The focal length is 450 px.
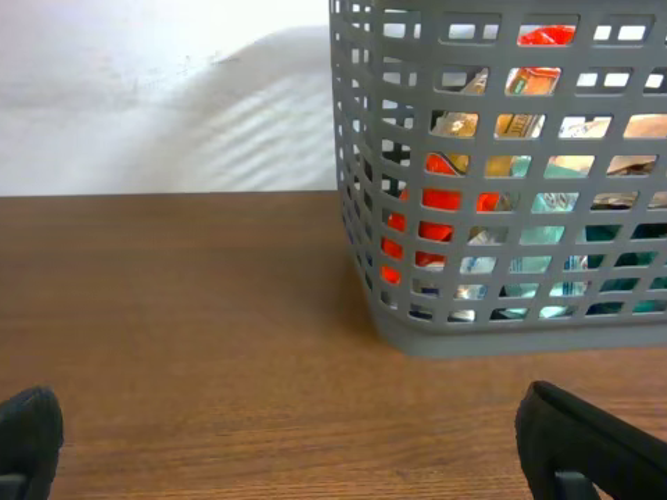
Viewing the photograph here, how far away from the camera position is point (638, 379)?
352 mm

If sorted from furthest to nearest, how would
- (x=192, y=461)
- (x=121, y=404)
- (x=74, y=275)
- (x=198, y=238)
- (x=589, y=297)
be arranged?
(x=198, y=238) → (x=74, y=275) → (x=589, y=297) → (x=121, y=404) → (x=192, y=461)

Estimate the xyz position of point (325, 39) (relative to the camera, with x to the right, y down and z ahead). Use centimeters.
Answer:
(-1.0, -25.1, 53.6)

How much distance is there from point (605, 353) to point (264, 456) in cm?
28.1

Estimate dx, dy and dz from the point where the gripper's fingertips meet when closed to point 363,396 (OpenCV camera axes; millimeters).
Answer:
(29, 69, 225)

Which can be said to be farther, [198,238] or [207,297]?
[198,238]

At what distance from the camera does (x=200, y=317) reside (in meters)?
0.381

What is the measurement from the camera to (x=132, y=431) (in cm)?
28.0

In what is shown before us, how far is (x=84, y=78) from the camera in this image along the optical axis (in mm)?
521

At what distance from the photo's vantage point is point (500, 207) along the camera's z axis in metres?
0.276

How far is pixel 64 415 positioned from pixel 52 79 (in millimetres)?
423

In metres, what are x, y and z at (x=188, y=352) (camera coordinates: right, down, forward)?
(-0.114, 0.080, 0.345)

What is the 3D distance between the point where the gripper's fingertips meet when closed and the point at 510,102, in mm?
195

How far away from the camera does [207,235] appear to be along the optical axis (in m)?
0.505

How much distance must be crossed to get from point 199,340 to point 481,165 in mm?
247

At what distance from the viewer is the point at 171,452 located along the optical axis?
0.270m

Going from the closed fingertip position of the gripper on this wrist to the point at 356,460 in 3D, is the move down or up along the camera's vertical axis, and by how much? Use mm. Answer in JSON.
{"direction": "down", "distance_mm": 95}

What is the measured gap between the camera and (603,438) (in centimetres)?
7.7

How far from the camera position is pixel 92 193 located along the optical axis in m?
0.590

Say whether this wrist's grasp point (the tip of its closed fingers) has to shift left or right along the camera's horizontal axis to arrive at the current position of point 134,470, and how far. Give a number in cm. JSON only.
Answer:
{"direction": "left", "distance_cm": 11.0}

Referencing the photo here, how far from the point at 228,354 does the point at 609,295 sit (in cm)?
27.7

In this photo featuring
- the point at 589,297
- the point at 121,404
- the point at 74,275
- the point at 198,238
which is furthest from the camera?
the point at 198,238

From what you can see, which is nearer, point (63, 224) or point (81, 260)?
point (81, 260)

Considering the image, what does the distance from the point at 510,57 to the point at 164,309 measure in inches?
12.64

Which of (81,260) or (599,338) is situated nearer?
(599,338)

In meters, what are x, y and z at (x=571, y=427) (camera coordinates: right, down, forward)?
(0.043, 0.032, 0.084)

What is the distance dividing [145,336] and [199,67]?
1.117 feet
